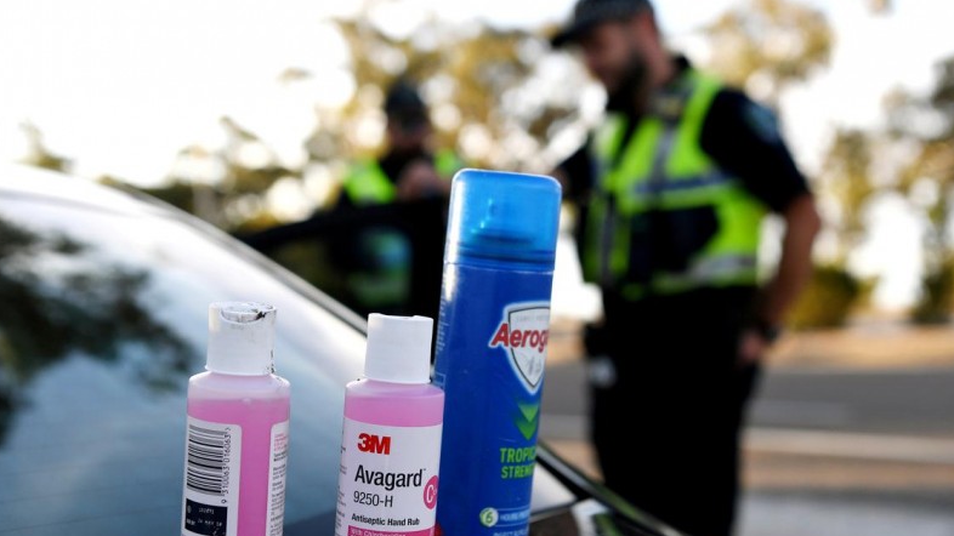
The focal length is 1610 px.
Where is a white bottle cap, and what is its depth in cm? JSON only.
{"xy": [240, 337], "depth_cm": 67.5}
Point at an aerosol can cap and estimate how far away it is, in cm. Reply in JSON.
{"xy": [504, 218], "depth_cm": 75.1}
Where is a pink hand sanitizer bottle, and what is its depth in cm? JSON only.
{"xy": [233, 477], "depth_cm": 66.9}
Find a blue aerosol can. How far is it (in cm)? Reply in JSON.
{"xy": [490, 372], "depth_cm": 75.1}
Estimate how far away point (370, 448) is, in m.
0.690
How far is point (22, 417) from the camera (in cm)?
78.9
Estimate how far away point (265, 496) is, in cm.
67.6
